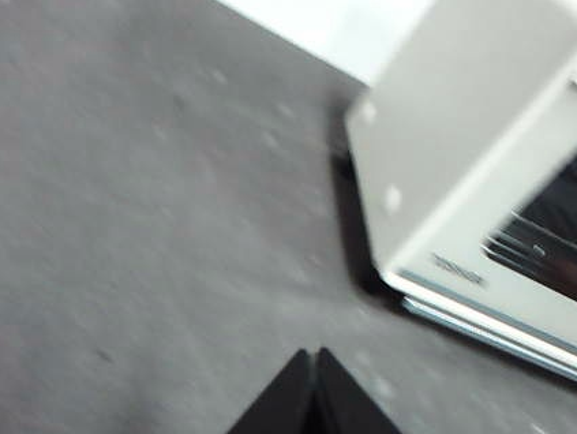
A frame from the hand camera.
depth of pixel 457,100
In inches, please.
14.1 in
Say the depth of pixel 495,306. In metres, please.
0.379 m
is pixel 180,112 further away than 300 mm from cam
Yes
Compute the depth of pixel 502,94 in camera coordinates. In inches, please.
12.6 in
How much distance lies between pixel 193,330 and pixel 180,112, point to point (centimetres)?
20.0 cm
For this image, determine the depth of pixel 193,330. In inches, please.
11.5 in
